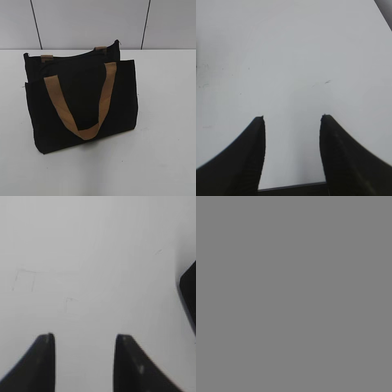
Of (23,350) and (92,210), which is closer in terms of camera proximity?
(23,350)

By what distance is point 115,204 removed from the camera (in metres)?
0.617

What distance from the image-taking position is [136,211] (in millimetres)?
615

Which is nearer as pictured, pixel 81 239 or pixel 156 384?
pixel 156 384

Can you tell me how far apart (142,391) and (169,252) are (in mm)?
493

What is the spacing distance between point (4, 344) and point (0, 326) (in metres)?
0.026

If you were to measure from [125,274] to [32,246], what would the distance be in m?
0.153

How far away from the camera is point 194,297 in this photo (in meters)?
0.458

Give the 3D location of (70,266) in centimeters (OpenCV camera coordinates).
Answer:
(-4.2, -4.2, 49.0)

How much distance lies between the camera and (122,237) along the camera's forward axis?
1.824 feet

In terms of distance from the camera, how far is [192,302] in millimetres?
462

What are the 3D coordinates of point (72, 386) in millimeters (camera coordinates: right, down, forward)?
(-29, 104, 373)

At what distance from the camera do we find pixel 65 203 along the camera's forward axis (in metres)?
0.590

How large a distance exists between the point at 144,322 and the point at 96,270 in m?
0.109

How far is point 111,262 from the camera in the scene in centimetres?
51.3

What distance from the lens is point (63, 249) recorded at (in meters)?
0.512

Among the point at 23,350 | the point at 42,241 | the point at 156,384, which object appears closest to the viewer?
the point at 156,384

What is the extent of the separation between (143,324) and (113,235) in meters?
0.184

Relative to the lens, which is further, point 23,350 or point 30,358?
point 23,350

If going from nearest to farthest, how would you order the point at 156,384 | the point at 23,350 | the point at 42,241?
1. the point at 156,384
2. the point at 23,350
3. the point at 42,241

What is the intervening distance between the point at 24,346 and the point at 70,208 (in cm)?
29.4

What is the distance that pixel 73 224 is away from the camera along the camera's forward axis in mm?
555

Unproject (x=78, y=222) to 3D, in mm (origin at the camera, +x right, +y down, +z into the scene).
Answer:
(-35, -127, 561)
